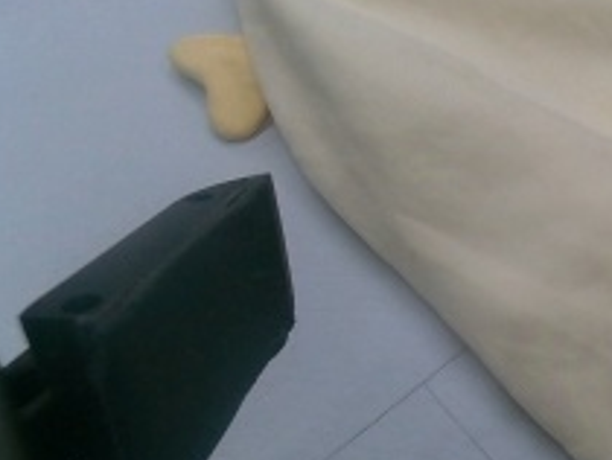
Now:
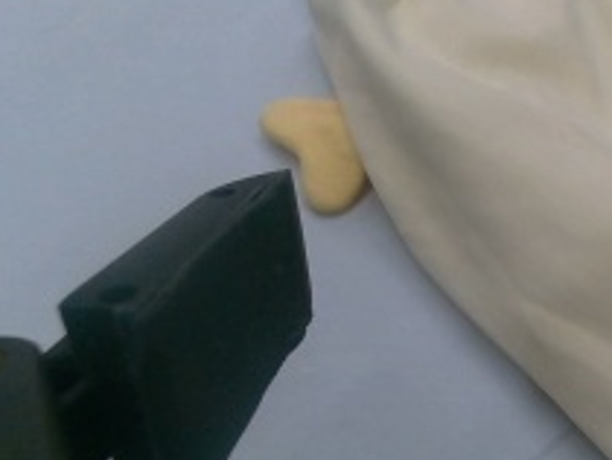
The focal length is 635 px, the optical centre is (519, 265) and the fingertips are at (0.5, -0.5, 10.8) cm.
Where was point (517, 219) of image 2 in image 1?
[401, 138]
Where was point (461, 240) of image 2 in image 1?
[347, 160]
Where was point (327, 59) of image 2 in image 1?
out of view
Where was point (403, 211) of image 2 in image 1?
[297, 135]
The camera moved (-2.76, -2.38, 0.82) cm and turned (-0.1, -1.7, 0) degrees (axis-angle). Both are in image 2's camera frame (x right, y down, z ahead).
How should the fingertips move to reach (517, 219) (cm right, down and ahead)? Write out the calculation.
Same point in image 1: (401, 138)
Lens distortion: small
Without the rotation = (401, 138) rotated by (0.1, 1.7, 0) degrees = (420, 137)
Parallax in x = 420 − 517 = -97 px
Pixels from centre = 420 − 519 = -99 px
Depth = (focal length × move right − pixels from centre × move ahead) ÷ parallax = (635 × (-2.76) − (-99) × 0.82) ÷ (-97) = (-1752.6 − (-81.18)) ÷ (-97) = -1671.42 ÷ (-97) = 17.2 cm
Right of the camera = (x − centre x) × depth ÷ focal length = (517 − 519) × 17.2 ÷ 635 = -0.1 cm
Down from the camera = (y − centre y) × depth ÷ focal length = (219 − 265) × 17.2 ÷ 635 = -1.2 cm
Offset = (right, down, depth) − fingertips = (-0.1, -1.2, 17.2) − (0.5, -0.5, 10.8) = (-0.6, -0.7, 6.4) cm
Would the fingertips close on that exact spot? no
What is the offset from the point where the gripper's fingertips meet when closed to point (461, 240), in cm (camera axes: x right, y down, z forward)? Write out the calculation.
Same point in image 1: (347, 160)
Lens distortion: small
Without the rotation = (347, 160) rotated by (0.1, 1.7, 0) degrees = (367, 160)
Parallax in x = 367 − 461 = -94 px
Pixels from centre = 367 − 519 = -152 px
Depth = (focal length × move right − pixels from centre × move ahead) ÷ parallax = (635 × (-2.76) − (-152) × 0.82) ÷ (-94) = (-1752.6 − (-124.64)) ÷ (-94) = -1627.96 ÷ (-94) = 17.3 cm
Right of the camera = (x − centre x) × depth ÷ focal length = (461 − 519) × 17.3 ÷ 635 = -1.6 cm
Down from the camera = (y − centre y) × depth ÷ focal length = (240 − 265) × 17.3 ÷ 635 = -0.7 cm
Offset = (right, down, depth) − fingertips = (-1.6, -0.7, 17.3) − (0.5, -0.5, 10.8) = (-2.1, -0.2, 6.5) cm
Would the fingertips close on that exact spot? no
